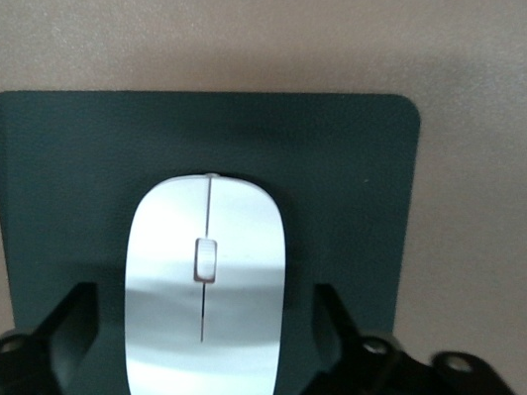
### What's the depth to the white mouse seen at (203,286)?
approx. 5.5 inches

